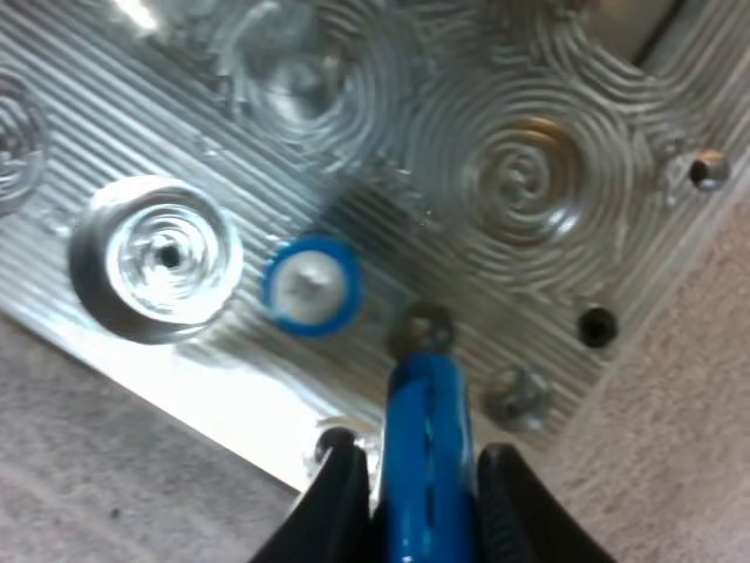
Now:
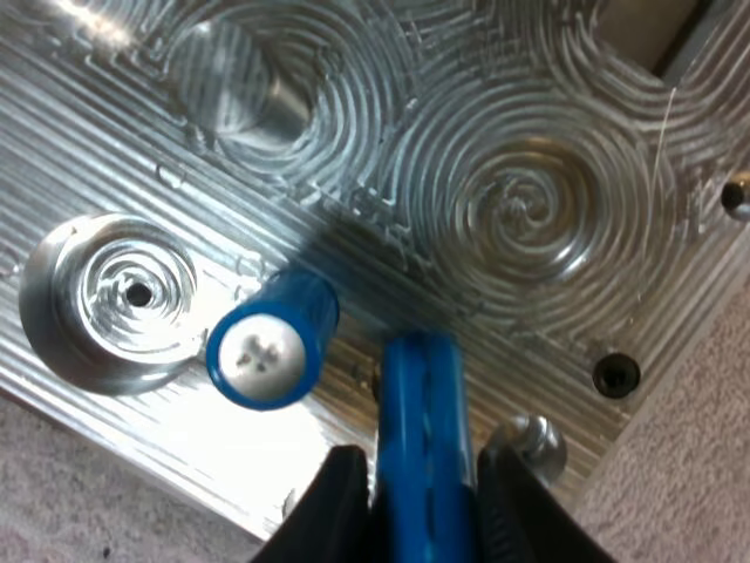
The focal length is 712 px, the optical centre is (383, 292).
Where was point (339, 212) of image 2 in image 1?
[359, 180]
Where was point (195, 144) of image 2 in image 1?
[232, 117]
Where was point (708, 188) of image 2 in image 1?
[677, 164]
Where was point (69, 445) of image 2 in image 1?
[85, 407]
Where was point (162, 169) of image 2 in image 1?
[205, 137]
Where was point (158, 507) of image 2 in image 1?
[168, 468]
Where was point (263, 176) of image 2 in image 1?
[292, 146]
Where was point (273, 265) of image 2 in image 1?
[299, 226]
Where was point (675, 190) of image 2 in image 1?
[651, 165]
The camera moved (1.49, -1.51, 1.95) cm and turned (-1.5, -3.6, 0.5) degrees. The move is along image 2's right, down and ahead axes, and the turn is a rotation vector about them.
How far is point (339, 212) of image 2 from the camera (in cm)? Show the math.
Match in image 1: (359, 180)
Lens distortion: small
Corrected for the turn = (359, 180) rotated by (1.5, 3.6, -0.5) degrees = (403, 161)
Parallax in x = 403 - 339 = 64 px
Pixels from centre = 403 - 383 = 20 px
Depth = (focal length * move right - pixels from centre * move ahead) / parallax = (712 * 1.49 - 20 * 1.95) / 64 = (1060.88 - 39) / 64 = 1021.88 / 64 = 16.0 cm
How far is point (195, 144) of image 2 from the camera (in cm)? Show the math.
Match in image 1: (232, 117)
Lens distortion: small
Corrected for the turn = (232, 117) rotated by (1.5, 3.6, -0.5) degrees = (276, 100)
Parallax in x = 276 - 195 = 81 px
Pixels from centre = 276 - 383 = -107 px
Depth = (focal length * move right - pixels from centre * move ahead) / parallax = (712 * 1.49 - (-107) * 1.95) / 81 = (1060.88 - (-208.65)) / 81 = 1269.53 / 81 = 15.7 cm
